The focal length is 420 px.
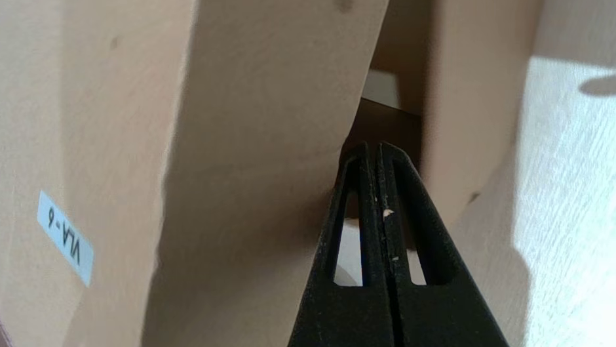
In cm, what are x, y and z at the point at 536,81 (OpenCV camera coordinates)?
(14.7, -5.9, 25.9)

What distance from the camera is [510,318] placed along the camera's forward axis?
0.388m

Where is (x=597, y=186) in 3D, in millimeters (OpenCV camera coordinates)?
(194, 9, 267)

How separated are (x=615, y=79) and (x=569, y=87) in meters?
0.025

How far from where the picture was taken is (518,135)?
286 millimetres

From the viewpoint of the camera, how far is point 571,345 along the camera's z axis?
1.160 feet

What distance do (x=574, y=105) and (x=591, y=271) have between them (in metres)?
0.136

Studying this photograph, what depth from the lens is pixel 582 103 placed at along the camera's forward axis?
247 mm

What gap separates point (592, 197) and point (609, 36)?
110 millimetres

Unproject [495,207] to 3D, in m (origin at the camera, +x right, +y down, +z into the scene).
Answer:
(0.153, 0.028, 0.332)

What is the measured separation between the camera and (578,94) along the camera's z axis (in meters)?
0.246

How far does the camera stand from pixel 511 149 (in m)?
0.296

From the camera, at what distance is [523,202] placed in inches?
12.28

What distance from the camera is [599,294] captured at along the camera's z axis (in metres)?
0.308

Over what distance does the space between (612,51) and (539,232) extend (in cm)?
14.9

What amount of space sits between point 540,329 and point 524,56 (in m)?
0.259

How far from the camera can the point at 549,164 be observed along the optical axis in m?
0.282
